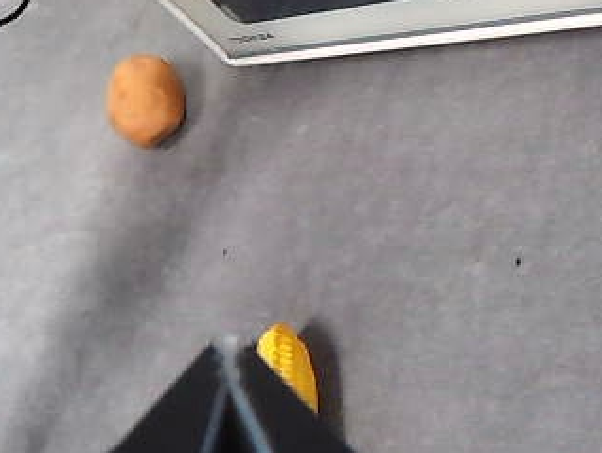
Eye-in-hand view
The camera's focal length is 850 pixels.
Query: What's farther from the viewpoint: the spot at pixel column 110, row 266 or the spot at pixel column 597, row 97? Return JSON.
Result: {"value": "spot at pixel column 110, row 266"}
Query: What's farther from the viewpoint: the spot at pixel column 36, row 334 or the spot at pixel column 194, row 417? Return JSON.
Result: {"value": "spot at pixel column 36, row 334"}
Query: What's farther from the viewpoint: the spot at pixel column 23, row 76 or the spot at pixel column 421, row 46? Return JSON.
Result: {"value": "spot at pixel column 23, row 76"}
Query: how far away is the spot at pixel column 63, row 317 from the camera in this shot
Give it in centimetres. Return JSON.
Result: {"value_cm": 67.2}
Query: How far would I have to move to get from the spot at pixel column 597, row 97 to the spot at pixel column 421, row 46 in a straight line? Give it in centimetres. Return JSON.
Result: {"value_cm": 13.6}
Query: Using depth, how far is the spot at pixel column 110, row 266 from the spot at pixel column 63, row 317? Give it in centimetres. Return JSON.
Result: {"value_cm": 5.6}
